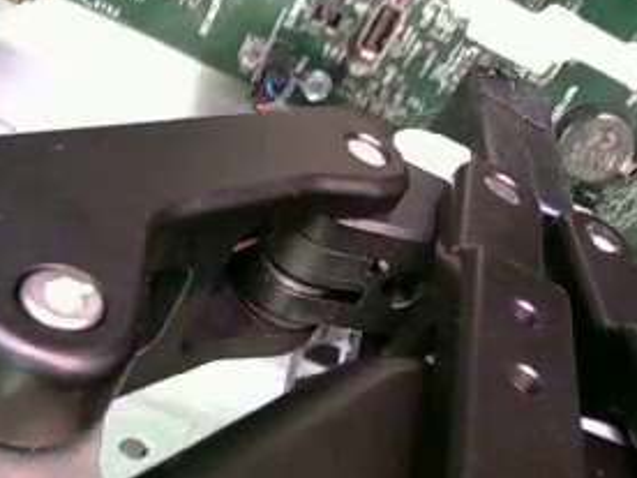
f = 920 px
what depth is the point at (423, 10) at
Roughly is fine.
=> 221 millimeters
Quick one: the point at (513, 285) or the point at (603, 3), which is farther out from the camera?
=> the point at (603, 3)
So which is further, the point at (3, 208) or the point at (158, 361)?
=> the point at (158, 361)
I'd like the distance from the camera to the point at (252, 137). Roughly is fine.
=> 109 millimeters
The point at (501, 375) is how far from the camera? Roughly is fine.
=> 84 millimeters
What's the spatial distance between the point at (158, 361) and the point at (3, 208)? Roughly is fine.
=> 29 millimeters
